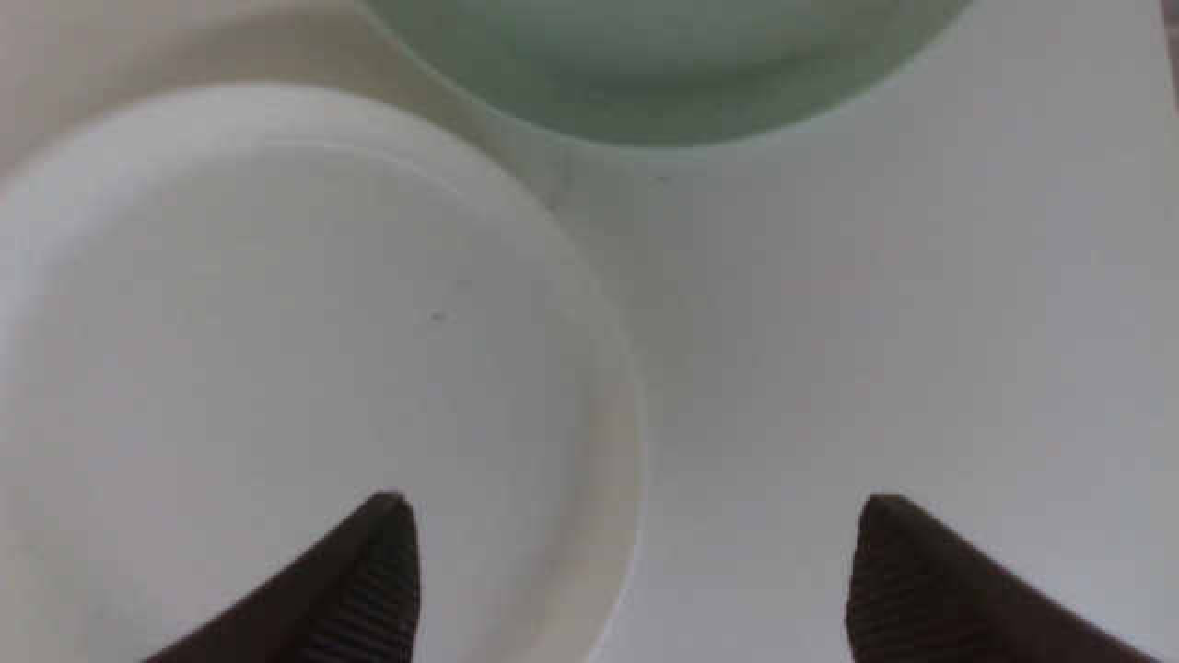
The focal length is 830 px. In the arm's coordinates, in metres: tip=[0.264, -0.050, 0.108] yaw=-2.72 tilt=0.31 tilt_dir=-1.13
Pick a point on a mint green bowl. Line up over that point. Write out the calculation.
Mint green bowl: at (640, 72)
Where the gripper would land: (615, 448)
Gap right in the picture: about 0.006 m
Gap up in the picture: about 0.096 m
Picture right, in the arm's axes = (cos(yaw), sin(yaw)) = (cos(-2.72), sin(-2.72)) = (-0.912, -0.409)
Picture up, in the arm's axes = (-sin(yaw), cos(yaw)) = (0.409, -0.912)
Move = gap right * picture right + gap up * picture up = 0.006 * (-0.912, -0.409) + 0.096 * (0.409, -0.912) = (0.034, -0.090) m
New position = tip + move = (0.264, -0.050) + (0.034, -0.090) = (0.298, -0.140) m
Length of the move = sqrt(0.034^2 + (-0.090)^2) = 0.096 m
Lined up before the move (within 0.02 m)? 0.096 >= 0.02, so no
